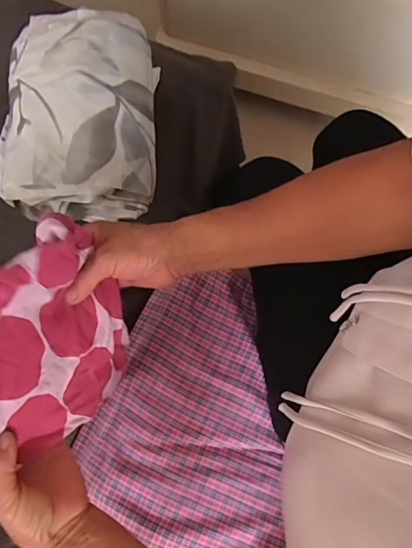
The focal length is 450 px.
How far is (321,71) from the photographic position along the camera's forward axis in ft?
2.889

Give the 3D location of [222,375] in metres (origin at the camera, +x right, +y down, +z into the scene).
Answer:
(0.019, 0.117, 0.516)

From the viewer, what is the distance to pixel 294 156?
0.991m

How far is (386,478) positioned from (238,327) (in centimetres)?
31.7

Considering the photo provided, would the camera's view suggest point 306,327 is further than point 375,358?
Yes

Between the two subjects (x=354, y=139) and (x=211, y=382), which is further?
(x=354, y=139)

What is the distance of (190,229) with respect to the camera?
391mm

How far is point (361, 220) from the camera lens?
350 millimetres

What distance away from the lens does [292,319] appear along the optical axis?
51.5cm

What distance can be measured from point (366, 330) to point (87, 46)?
1.454 feet

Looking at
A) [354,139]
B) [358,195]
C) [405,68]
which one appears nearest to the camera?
[358,195]

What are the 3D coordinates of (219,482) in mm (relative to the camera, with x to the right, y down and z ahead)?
(15, 226, 481)

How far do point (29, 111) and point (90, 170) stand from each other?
0.093 metres

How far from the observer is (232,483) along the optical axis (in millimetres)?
482

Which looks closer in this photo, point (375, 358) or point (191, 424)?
point (375, 358)

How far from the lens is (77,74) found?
0.505 meters

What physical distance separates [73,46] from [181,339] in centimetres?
35.3

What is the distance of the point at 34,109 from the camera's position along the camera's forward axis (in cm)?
49.4

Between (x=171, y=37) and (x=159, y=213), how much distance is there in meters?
0.568

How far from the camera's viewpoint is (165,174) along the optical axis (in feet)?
1.971

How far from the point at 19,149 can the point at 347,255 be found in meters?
0.358

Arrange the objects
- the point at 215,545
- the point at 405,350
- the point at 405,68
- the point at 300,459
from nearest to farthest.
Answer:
the point at 405,350 < the point at 300,459 < the point at 215,545 < the point at 405,68

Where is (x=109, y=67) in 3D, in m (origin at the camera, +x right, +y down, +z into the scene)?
(-0.110, -0.234, 0.518)
